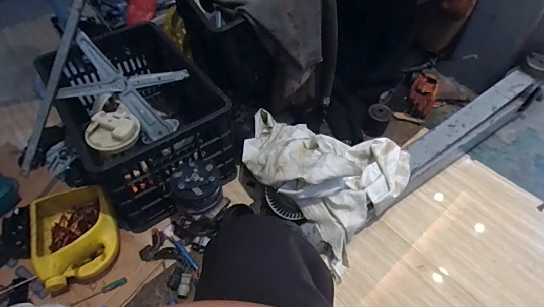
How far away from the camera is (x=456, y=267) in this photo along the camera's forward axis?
0.848m

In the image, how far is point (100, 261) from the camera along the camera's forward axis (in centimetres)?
77.6

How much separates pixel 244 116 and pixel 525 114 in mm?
1017

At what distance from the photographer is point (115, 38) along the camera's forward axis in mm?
1126

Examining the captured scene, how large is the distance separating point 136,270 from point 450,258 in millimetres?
779

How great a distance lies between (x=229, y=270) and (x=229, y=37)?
65.1cm

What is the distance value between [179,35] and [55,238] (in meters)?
0.855

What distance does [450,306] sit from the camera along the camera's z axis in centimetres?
79.1

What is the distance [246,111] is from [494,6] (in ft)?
2.824

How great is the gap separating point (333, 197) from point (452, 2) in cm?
78.2

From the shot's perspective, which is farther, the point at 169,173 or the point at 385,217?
the point at 385,217

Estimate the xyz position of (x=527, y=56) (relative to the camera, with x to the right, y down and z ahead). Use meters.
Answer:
(0.815, -0.307, 1.081)

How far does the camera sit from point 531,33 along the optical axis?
41.02 inches

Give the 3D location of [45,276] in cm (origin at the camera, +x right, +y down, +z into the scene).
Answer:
(-47.5, 25.8, 71.1)

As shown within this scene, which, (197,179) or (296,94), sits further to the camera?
(296,94)

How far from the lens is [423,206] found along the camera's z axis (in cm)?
96.9

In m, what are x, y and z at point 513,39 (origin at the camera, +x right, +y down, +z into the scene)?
(0.766, -0.360, 1.079)

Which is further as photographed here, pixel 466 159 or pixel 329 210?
pixel 466 159

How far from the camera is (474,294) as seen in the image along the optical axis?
0.809 metres

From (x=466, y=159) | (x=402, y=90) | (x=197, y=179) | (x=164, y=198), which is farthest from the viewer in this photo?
(x=402, y=90)

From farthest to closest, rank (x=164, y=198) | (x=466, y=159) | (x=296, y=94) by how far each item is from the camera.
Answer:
(x=466, y=159) → (x=296, y=94) → (x=164, y=198)

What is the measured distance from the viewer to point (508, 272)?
0.841 metres

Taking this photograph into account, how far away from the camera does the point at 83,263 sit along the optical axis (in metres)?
0.766
